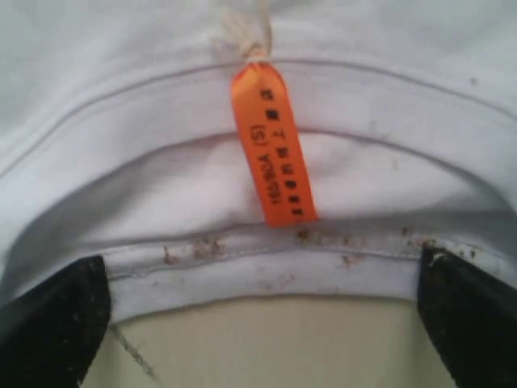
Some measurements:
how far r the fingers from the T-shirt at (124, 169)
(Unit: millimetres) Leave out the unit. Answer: 52
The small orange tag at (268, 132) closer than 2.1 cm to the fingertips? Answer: No
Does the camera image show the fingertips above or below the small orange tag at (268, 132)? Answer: Below
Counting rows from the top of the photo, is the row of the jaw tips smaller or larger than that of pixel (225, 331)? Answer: Smaller
